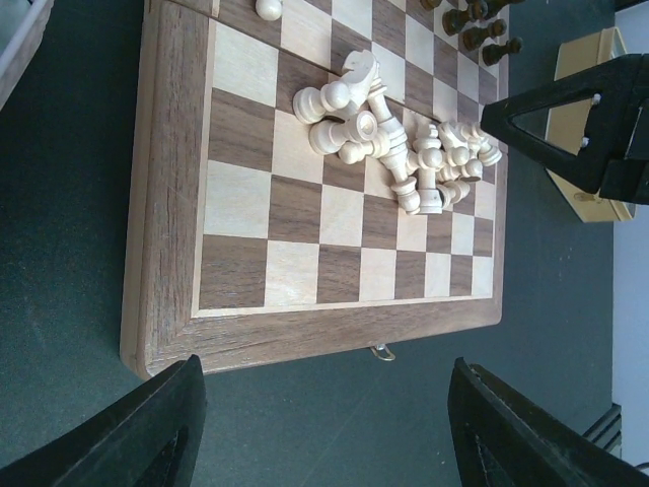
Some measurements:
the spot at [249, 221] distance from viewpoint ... 0.172 metres
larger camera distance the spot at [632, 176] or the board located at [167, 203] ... the spot at [632, 176]
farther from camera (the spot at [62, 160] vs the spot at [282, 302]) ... the spot at [282, 302]
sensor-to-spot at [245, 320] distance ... 0.171 metres
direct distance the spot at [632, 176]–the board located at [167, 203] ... 0.207 metres
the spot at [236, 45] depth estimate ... 0.166 metres
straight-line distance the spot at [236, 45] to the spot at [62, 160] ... 0.083 metres
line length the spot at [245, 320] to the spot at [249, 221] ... 0.042 metres
